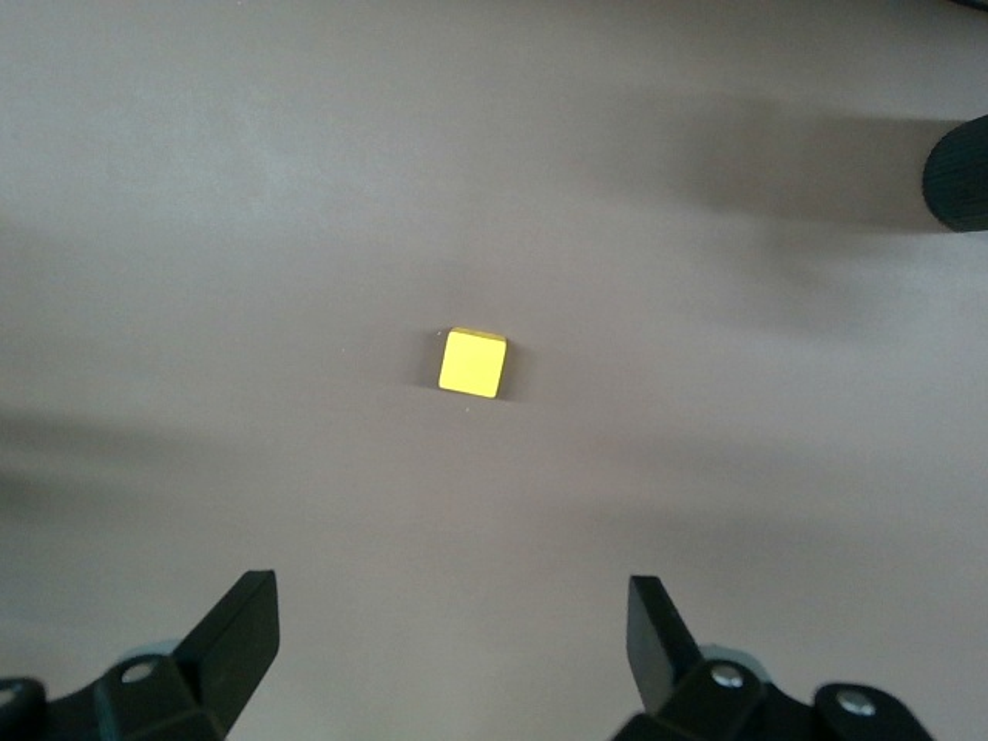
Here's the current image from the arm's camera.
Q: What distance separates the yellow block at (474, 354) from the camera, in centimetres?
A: Roughly 50.8 cm from the viewpoint.
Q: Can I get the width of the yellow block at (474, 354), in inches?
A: About 2.0 in.
